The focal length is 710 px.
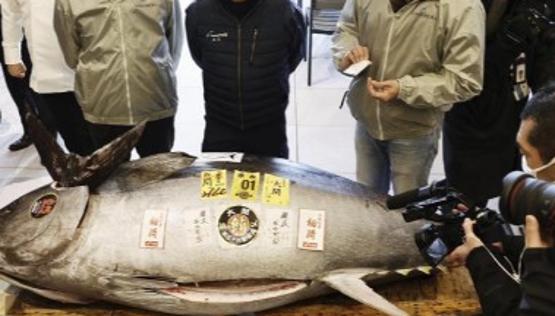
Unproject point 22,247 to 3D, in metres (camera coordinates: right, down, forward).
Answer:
(-0.90, 0.32, 2.45)

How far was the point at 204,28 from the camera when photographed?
295 cm

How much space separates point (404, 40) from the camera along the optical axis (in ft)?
8.98

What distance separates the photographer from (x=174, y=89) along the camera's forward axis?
326 centimetres

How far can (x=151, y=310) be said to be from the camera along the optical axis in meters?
2.46

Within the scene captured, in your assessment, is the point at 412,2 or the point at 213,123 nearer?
the point at 412,2

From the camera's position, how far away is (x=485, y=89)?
2.99m

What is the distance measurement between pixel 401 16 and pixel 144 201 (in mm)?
1189

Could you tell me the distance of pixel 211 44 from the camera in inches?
116

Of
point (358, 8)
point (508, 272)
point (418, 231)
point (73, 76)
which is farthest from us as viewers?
point (73, 76)

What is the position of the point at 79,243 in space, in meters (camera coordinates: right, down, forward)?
(-0.69, 0.30, 2.43)

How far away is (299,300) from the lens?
2.52m

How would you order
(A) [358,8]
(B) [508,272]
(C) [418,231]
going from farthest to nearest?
1. (A) [358,8]
2. (C) [418,231]
3. (B) [508,272]

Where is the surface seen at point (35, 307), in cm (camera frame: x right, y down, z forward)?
(-86, 54, 250)

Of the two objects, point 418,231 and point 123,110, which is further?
point 123,110

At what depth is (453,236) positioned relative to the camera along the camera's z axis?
6.91 feet

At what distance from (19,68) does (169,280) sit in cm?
175

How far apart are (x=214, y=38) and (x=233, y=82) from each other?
20cm

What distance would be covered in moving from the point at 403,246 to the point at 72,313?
1198mm

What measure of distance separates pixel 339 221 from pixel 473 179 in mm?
948

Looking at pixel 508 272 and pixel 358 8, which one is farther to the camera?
pixel 358 8

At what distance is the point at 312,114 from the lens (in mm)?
4816

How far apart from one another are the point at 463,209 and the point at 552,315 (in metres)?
0.67
